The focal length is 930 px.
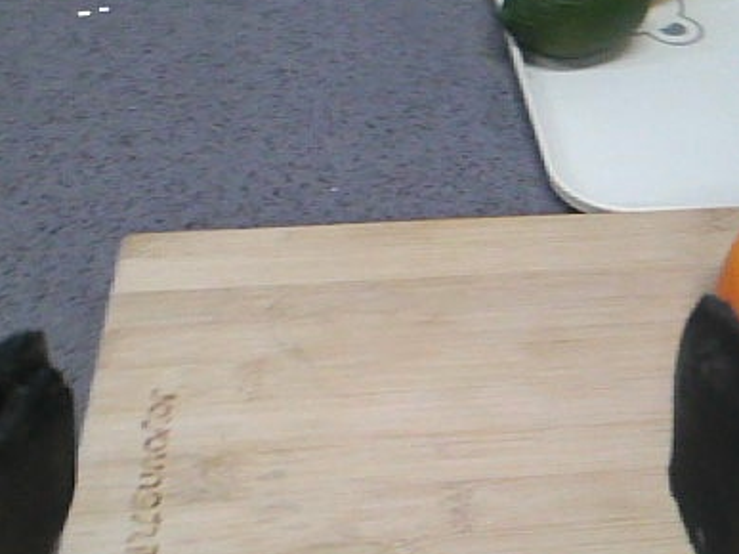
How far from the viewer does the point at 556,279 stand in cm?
39.0

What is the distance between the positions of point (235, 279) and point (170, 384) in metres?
0.056

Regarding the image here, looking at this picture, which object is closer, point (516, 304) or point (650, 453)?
point (650, 453)

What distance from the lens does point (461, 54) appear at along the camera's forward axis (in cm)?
53.4

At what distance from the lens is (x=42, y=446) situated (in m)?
0.100

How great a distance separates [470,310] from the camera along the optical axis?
0.377 metres

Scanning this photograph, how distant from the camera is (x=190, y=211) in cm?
44.0

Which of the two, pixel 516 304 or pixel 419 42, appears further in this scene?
pixel 419 42

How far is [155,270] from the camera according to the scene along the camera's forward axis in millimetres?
392

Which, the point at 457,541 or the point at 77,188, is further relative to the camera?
the point at 77,188

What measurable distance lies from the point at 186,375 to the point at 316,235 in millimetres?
86

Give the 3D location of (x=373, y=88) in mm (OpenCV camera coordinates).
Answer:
(2, -104, 510)

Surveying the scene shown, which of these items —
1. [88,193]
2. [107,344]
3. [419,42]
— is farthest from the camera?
[419,42]

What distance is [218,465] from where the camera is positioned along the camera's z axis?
1.081 feet

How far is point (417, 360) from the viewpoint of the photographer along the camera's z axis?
360 millimetres

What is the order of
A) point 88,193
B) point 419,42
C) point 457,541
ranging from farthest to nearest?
point 419,42 → point 88,193 → point 457,541

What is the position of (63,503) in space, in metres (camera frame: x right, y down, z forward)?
(-0.034, 0.025, 0.107)

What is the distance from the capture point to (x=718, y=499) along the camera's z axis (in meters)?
0.099

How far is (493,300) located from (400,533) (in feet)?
0.356

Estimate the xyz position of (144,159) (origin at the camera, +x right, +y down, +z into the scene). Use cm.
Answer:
(-11.2, -5.9, 46.7)

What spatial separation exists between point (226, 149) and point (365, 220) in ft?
0.290

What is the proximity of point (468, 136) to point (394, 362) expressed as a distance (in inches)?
6.52

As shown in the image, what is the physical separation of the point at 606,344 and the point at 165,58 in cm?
30.5
